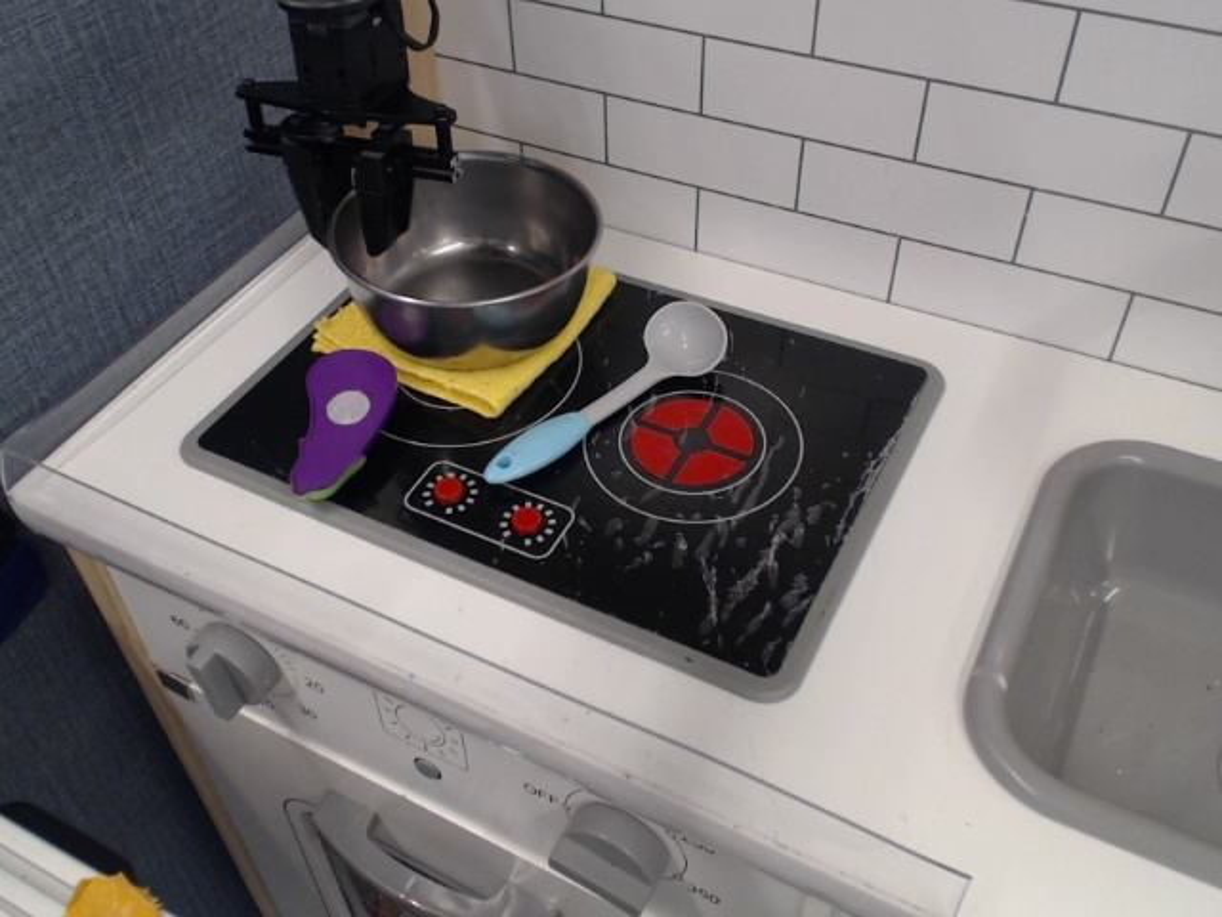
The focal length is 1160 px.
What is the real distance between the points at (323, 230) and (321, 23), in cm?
9.5
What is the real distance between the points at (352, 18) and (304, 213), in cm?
9.4
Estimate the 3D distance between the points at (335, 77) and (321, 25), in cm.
2.1
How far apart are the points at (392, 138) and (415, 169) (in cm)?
1.6
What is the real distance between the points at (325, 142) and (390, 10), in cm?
6.2
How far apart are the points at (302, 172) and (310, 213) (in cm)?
1.9
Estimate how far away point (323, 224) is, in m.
0.529
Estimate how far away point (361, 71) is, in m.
0.483
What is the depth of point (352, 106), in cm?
48.5
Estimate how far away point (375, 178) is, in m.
0.498
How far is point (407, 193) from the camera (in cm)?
52.6
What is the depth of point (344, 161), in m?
0.511
